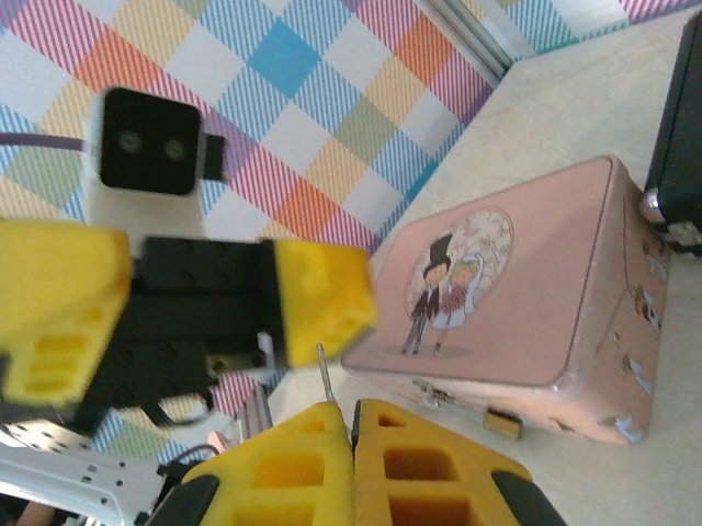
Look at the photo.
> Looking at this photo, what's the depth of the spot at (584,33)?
59.9 cm from the camera.
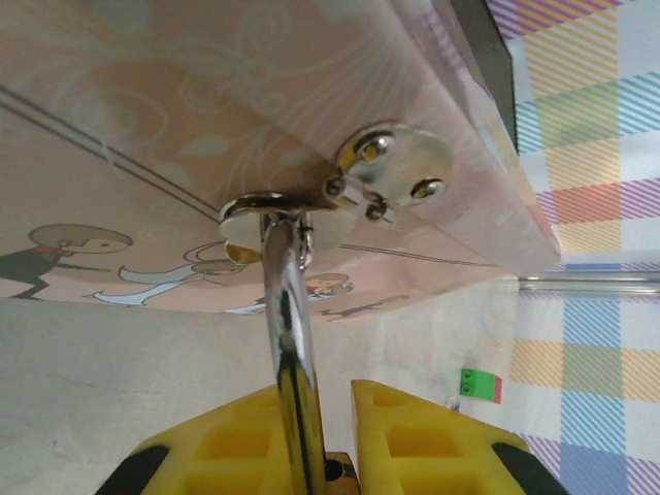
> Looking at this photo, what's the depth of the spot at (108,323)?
14.9 cm from the camera.
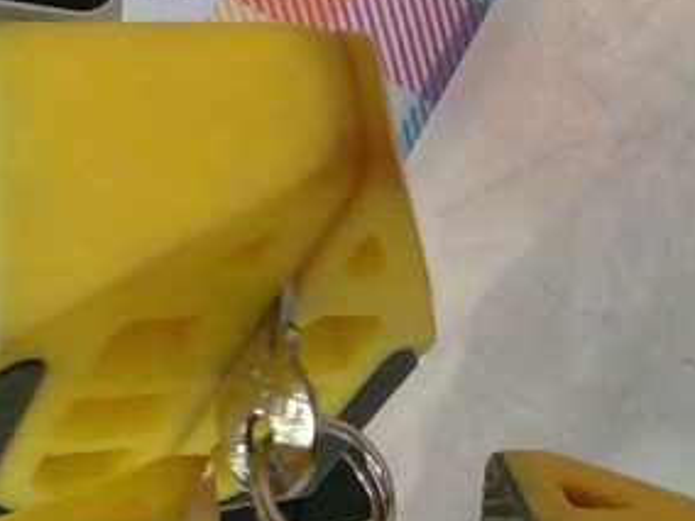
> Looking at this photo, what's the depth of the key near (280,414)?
9.7 cm from the camera.
